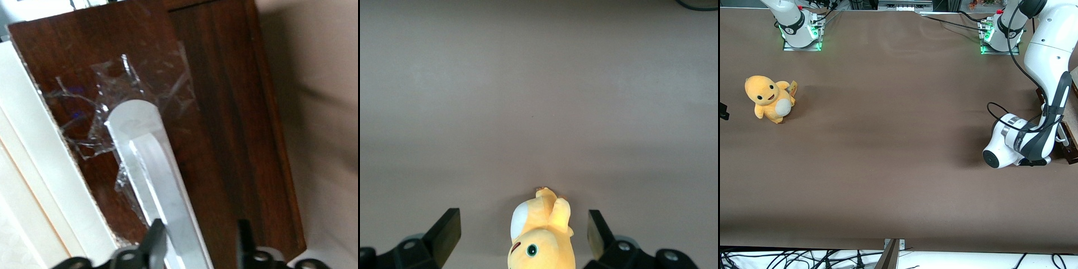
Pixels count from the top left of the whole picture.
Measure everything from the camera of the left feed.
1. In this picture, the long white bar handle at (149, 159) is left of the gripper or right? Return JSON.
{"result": "left"}
